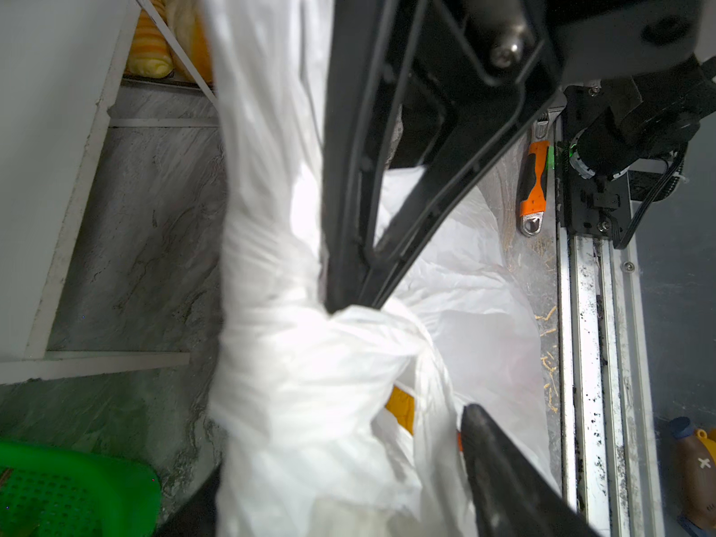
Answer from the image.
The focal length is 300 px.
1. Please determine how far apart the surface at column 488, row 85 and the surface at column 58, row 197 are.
0.272 meters or so.
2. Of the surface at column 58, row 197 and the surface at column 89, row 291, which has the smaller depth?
Going with the surface at column 58, row 197.
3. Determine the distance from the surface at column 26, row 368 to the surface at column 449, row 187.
They're about 0.253 meters apart.
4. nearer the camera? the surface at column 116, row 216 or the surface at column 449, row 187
Looks like the surface at column 449, row 187.
